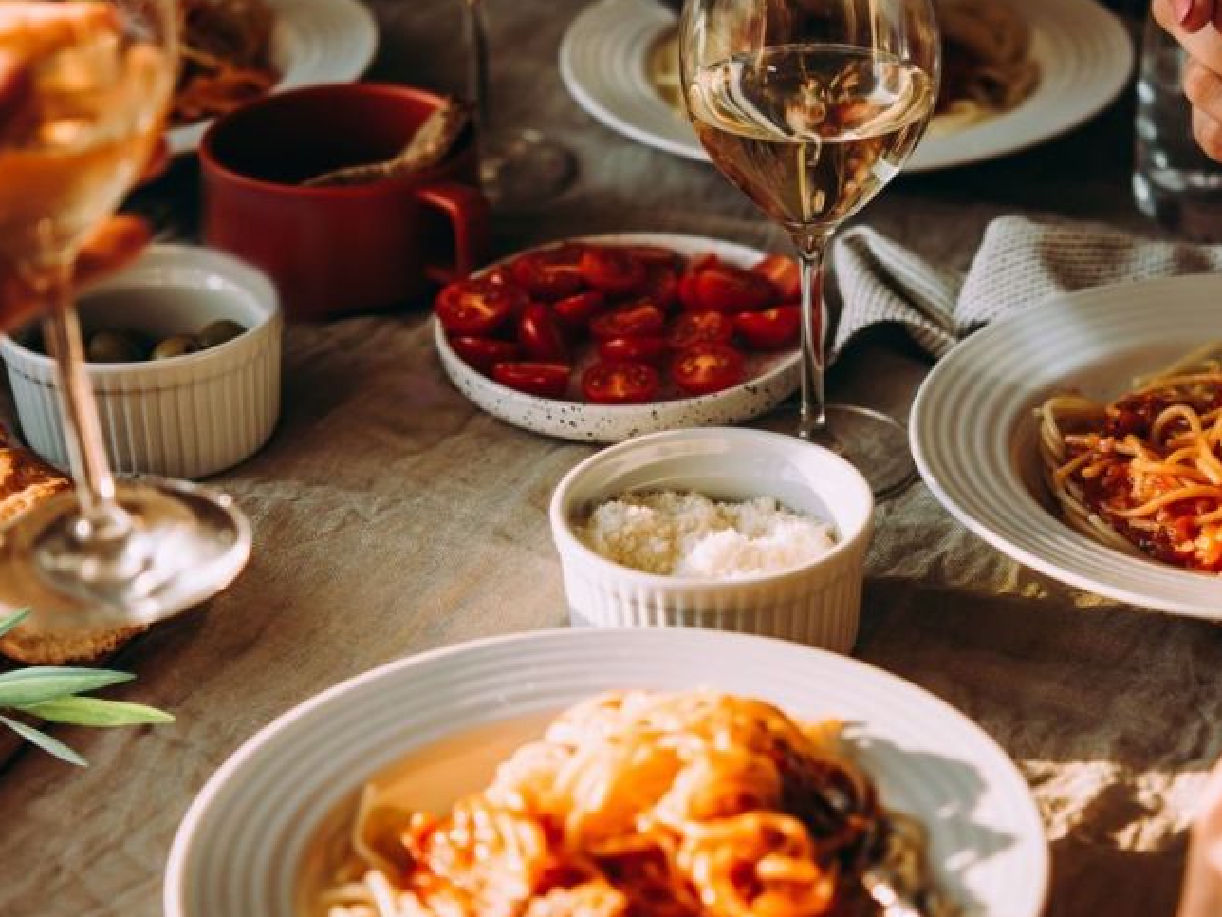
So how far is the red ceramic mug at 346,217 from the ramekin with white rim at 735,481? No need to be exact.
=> 9 in.
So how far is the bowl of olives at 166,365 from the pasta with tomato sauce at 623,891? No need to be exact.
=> 12 in.
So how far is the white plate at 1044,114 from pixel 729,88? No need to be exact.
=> 12 in.
